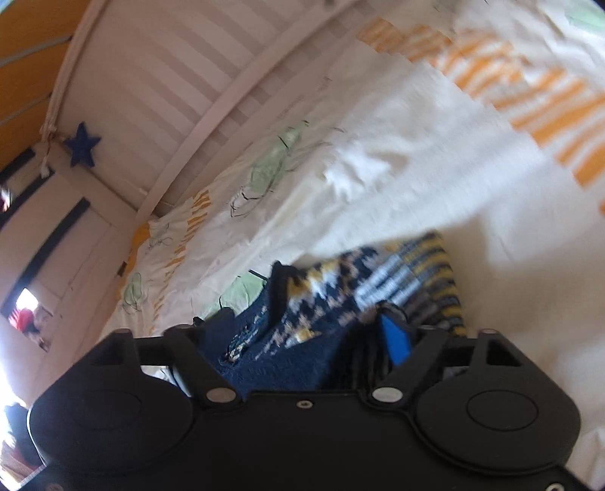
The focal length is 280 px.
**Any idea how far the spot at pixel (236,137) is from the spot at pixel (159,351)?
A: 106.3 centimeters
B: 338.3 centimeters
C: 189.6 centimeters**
A

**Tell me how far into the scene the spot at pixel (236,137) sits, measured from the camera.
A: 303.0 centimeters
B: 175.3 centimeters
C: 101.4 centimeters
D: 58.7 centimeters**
C

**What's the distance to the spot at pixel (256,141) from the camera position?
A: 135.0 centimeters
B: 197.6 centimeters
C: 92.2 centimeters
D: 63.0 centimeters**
C

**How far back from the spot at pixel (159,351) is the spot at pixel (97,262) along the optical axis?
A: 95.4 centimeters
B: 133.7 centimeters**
A

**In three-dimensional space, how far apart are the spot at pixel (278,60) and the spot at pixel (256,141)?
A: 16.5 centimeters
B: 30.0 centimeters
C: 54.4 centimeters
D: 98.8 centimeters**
B

